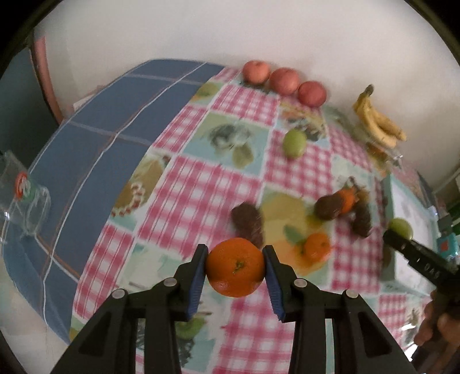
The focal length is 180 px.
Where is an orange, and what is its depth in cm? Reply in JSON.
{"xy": [235, 265], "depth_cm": 9.2}
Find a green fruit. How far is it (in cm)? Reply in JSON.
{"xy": [294, 142], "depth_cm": 24.1}
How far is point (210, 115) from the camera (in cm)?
28.1
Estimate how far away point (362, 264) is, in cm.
20.3
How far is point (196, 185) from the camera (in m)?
0.214
